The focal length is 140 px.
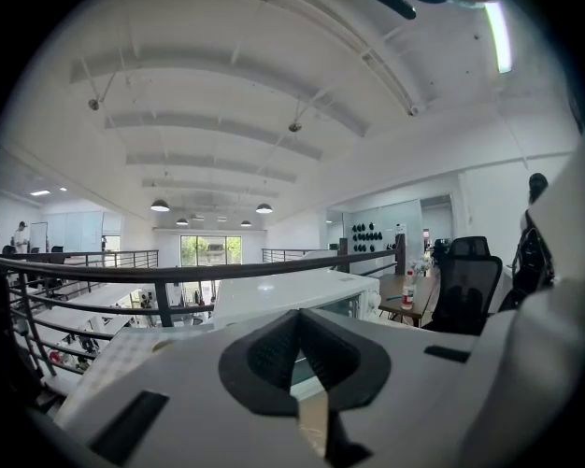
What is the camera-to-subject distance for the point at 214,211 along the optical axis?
5.64 metres

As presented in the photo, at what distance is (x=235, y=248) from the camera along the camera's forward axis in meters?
5.66

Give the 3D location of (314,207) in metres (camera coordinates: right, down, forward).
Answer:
(0.645, -0.774, 4.080)

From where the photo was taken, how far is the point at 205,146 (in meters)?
2.94

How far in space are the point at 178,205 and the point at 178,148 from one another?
9.391 ft

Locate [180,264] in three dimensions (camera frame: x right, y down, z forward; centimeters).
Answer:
(-457.8, 124.7, 485.0)

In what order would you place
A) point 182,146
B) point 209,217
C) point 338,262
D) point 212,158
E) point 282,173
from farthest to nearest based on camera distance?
point 209,217 > point 282,173 > point 212,158 > point 182,146 > point 338,262

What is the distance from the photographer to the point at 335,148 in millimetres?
3224

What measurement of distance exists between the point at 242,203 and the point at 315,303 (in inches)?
236.48

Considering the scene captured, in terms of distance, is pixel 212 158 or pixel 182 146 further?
pixel 212 158

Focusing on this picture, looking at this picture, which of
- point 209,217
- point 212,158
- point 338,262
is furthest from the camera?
point 209,217

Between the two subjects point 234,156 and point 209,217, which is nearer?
point 234,156

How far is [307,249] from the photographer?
4.52 m

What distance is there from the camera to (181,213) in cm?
510.3

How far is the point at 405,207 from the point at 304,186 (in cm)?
316.9

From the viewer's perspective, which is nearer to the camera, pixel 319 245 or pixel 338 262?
pixel 338 262

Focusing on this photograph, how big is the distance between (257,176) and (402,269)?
4.49 m

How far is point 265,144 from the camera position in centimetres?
315.9

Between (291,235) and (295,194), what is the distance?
1504 millimetres

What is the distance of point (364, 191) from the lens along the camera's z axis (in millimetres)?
2641

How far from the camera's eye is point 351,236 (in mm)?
4999

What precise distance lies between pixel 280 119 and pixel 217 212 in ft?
15.22

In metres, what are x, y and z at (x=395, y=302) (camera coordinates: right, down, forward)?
(0.677, 0.448, 0.745)
